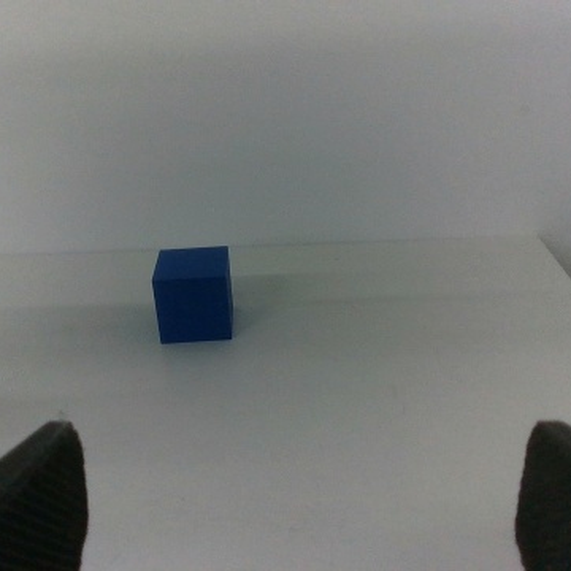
Prompt: How far forward, along the gripper's axis, is the blue cube from the tips of the jaws (m)? Roughly is fine.
Response: 0.36

Prompt: Lateral offset, tool tip to the blue cube (m)? Roughly is fine.
Response: left by 0.06

